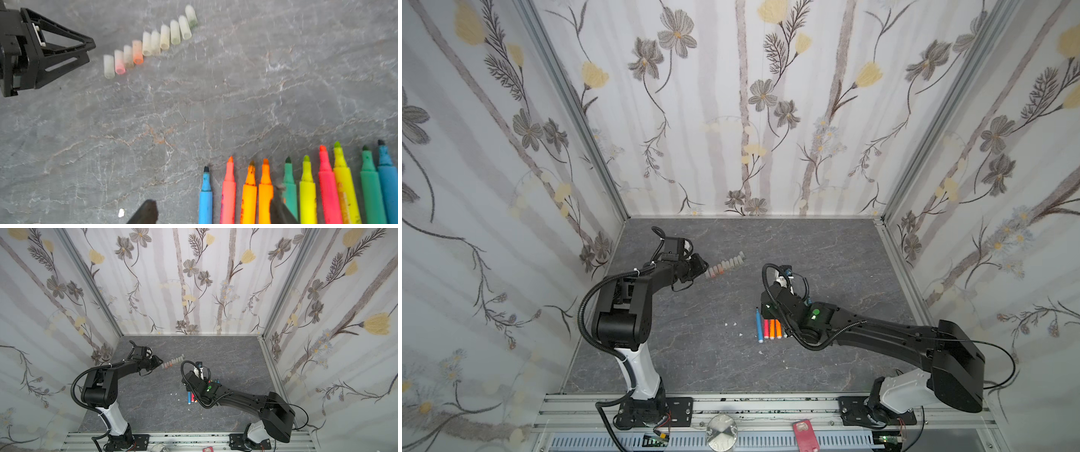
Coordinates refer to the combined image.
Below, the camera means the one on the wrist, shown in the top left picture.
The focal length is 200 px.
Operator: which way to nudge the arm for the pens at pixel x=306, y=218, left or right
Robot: right
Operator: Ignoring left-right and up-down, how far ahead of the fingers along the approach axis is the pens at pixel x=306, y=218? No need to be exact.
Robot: 6 centimeters
